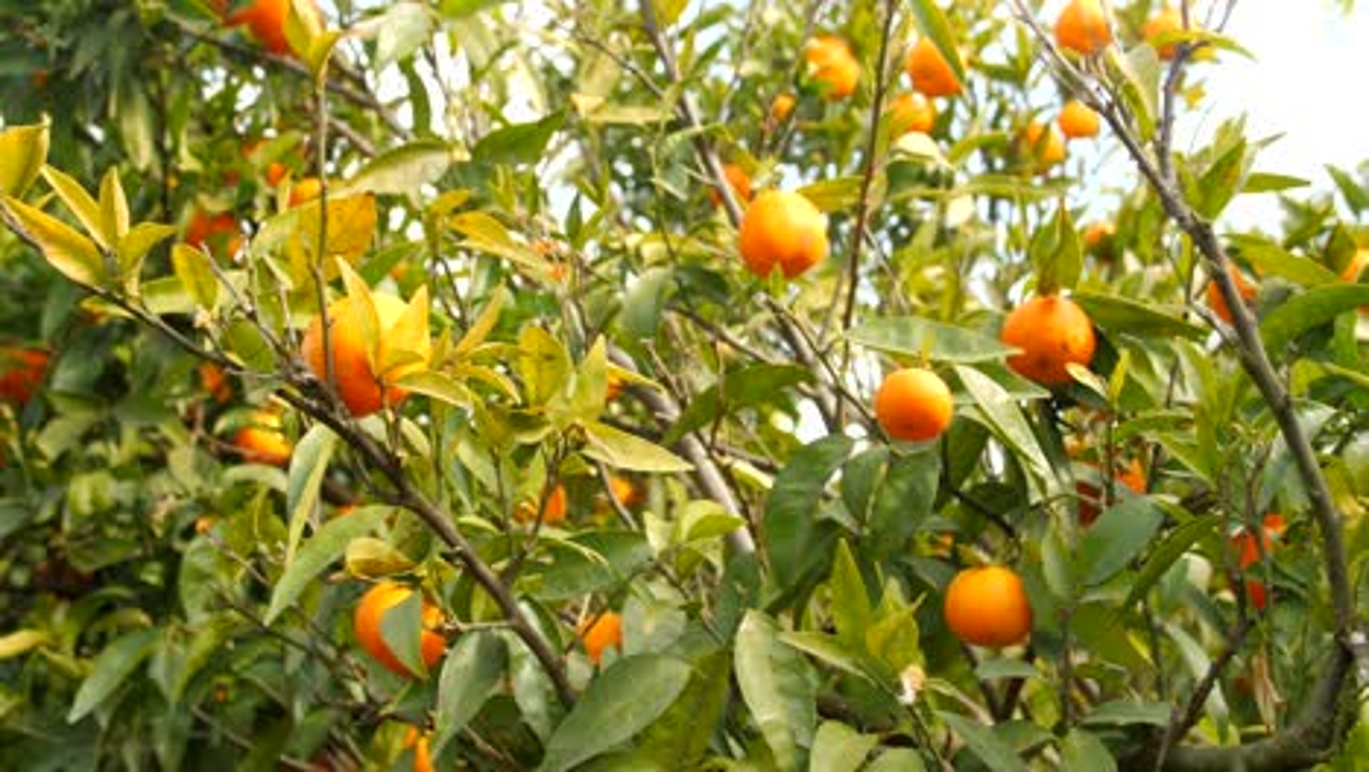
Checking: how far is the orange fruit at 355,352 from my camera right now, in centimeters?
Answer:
approx. 127 cm
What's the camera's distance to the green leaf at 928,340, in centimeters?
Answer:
approx. 146 cm
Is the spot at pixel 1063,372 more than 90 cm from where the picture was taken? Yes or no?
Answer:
yes
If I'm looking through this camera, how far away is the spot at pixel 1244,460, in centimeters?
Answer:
approx. 141 cm
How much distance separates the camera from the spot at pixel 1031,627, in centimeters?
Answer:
approx. 146 cm
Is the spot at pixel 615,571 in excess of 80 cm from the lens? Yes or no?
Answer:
yes
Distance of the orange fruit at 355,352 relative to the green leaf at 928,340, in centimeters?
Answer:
approx. 37 cm
